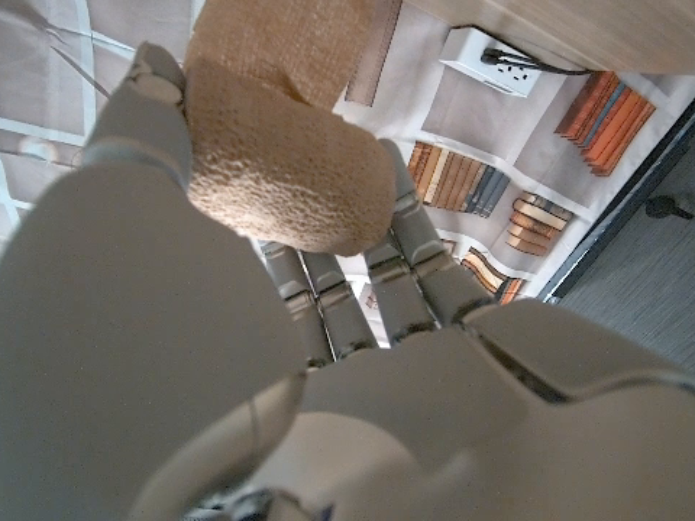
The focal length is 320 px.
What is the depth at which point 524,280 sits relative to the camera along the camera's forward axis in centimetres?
76.8

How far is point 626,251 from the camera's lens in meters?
1.532

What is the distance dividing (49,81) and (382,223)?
653 millimetres

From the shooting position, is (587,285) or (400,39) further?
(587,285)

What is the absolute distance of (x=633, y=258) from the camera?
1501mm

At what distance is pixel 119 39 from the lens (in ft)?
1.530

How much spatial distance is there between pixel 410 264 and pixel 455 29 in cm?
55.2

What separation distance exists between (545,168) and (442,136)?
0.196m

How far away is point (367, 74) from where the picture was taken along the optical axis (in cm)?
55.7

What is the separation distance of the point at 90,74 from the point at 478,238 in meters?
0.784

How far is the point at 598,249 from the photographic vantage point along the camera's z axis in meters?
1.632

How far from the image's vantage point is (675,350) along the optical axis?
130.4 centimetres

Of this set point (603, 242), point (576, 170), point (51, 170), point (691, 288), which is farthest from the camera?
point (603, 242)

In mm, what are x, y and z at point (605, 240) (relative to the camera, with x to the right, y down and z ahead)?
(1153, -78, 1615)

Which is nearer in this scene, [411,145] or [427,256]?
[427,256]

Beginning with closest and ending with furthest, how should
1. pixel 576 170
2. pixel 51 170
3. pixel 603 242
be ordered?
pixel 51 170
pixel 576 170
pixel 603 242

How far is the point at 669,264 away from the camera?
4.547 feet

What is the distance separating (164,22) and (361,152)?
543 mm

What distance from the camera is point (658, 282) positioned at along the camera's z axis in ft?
4.599

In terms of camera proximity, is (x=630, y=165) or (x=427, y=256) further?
(x=630, y=165)

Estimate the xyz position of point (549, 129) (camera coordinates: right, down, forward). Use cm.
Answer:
(34.9, -21.1, 62.0)

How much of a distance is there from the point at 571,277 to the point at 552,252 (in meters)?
1.162

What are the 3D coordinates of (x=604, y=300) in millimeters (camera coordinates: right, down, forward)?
(1112, 164, 1559)
